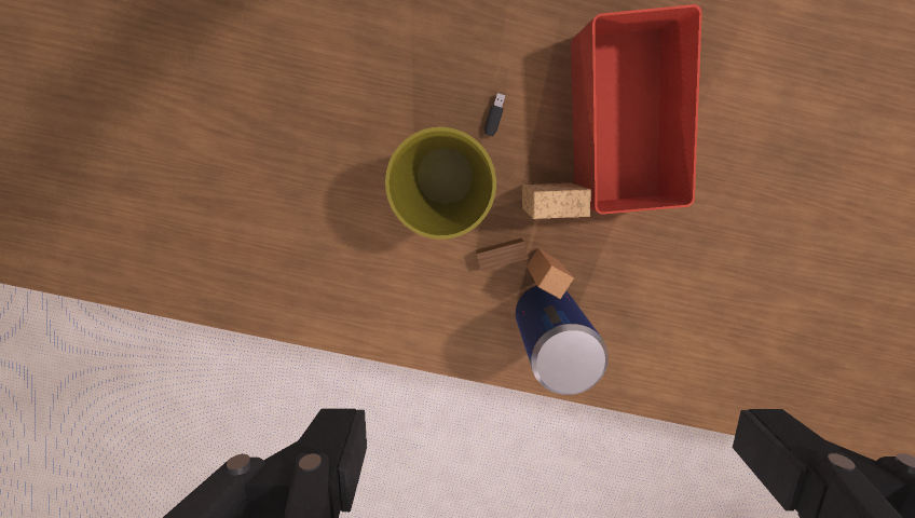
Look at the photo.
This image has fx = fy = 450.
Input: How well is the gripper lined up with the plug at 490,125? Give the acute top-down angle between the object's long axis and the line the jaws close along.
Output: 74 degrees
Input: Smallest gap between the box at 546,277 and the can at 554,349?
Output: 7 millimetres
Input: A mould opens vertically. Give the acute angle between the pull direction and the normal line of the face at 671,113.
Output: 90 degrees
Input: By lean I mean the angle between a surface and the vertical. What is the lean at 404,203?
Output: 7 degrees
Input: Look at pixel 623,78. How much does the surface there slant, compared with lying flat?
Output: 0 degrees
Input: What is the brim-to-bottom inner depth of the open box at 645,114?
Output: 71 millimetres
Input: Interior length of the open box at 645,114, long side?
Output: 158 millimetres
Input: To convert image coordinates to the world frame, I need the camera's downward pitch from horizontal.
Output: 76 degrees
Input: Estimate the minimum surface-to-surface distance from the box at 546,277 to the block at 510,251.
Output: 8 millimetres
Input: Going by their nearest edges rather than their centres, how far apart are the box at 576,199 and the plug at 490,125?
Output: 57 millimetres
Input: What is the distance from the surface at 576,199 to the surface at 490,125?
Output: 116 millimetres
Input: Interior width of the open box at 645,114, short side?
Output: 83 millimetres
